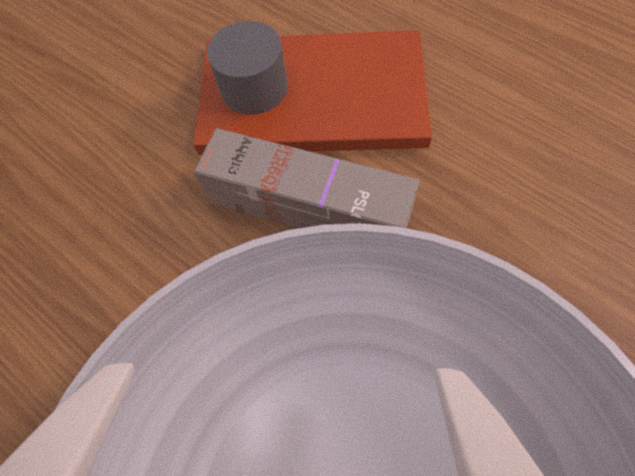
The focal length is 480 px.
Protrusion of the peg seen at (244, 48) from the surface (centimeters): 2.6
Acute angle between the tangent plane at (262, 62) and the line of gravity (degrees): 90
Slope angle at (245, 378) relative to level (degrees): 30
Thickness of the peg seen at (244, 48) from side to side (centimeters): 3.5
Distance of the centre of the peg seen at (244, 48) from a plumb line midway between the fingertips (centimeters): 15.4
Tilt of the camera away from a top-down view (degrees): 25
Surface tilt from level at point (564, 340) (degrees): 76
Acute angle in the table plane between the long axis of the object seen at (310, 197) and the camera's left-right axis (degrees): 19
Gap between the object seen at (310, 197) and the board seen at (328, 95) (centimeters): 0.5
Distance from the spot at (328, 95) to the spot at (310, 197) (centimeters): 7.3
